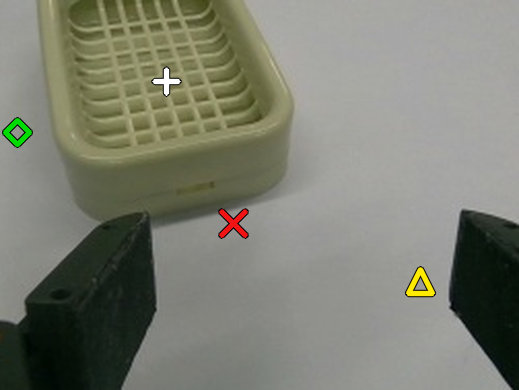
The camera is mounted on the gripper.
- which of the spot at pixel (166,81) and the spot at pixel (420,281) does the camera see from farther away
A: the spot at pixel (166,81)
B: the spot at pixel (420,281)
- A
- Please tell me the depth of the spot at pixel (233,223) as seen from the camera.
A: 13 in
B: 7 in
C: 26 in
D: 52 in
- B
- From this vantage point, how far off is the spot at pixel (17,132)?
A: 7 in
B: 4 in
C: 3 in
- A
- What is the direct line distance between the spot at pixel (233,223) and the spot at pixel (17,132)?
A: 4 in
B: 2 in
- A
